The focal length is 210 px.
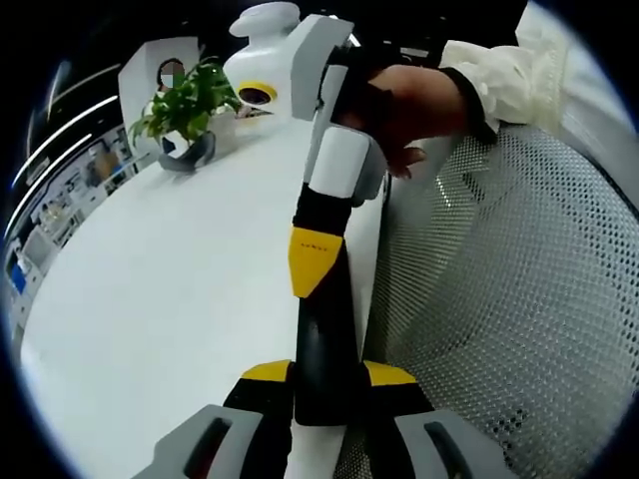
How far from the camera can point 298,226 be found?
0.333 feet

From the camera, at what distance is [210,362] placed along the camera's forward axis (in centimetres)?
12.2

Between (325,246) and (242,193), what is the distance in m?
0.252

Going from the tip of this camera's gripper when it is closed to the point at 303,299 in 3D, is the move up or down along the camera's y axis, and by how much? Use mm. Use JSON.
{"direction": "up", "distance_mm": 22}

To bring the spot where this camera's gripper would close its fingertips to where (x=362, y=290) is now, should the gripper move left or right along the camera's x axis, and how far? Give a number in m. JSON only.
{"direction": "right", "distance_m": 0.028}

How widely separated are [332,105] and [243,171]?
0.361 metres

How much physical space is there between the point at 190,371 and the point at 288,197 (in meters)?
0.236

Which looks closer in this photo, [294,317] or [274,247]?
[294,317]

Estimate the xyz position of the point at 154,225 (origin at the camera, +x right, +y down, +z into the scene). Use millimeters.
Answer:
(-299, -52, 263)

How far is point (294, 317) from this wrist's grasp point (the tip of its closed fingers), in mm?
36

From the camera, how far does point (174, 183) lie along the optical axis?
1.292ft

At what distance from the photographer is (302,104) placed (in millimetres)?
108

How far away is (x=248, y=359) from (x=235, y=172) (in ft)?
1.209

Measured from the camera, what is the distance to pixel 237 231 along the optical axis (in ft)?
0.751

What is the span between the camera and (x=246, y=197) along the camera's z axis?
28.8 cm

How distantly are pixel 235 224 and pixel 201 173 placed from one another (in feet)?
0.966

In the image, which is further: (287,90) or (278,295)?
(278,295)

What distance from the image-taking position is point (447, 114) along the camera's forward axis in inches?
3.85

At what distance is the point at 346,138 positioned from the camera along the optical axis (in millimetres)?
76

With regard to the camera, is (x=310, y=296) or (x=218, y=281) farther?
(x=218, y=281)

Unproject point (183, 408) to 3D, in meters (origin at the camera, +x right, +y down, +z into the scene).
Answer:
(-0.105, 0.109, 0.092)

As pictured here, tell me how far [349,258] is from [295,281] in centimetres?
8.1

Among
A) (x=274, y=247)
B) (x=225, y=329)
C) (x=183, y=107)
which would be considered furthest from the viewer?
(x=183, y=107)

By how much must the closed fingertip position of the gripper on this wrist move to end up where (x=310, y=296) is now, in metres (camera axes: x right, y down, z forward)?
(-0.010, -0.024, 0.009)

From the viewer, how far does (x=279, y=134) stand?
598 mm

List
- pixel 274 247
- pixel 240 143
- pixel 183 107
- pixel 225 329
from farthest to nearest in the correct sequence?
1. pixel 240 143
2. pixel 183 107
3. pixel 274 247
4. pixel 225 329

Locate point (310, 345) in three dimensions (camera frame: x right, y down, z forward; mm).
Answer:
(-11, 49, 107)
